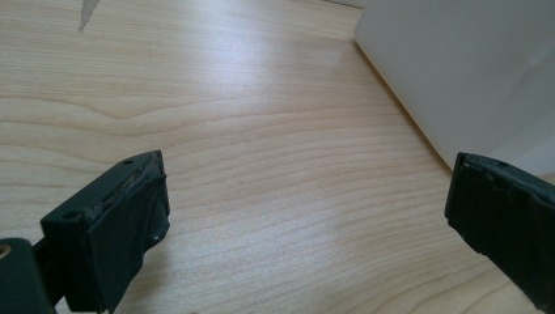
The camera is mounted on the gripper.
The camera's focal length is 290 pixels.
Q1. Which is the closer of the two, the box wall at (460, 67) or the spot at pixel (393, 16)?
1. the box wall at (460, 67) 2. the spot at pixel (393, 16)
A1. 1.

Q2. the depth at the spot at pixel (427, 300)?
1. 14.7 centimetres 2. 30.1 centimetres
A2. 1.

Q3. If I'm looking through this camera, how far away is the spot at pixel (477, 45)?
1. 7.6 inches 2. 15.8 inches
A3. 1.

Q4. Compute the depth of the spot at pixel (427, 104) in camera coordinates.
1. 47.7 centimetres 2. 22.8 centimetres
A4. 2.

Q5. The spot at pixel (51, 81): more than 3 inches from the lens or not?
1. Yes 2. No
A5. 1.

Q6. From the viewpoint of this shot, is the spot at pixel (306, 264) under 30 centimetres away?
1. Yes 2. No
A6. 1.

